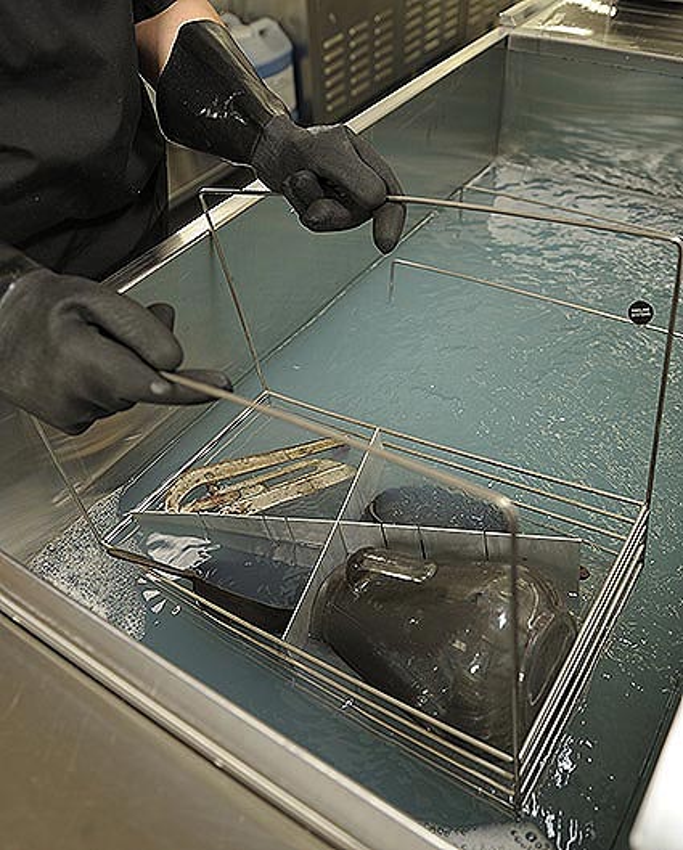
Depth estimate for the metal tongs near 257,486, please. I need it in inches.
Looks like 57.7 in.
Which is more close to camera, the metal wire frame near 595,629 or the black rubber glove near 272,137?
Pretty sure it's the metal wire frame.
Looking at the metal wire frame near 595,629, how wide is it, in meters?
0.392 m
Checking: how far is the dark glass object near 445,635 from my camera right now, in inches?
Roughly 47.5 in from the viewpoint.
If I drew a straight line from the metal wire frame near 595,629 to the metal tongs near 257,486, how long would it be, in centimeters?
40.4 cm or so.
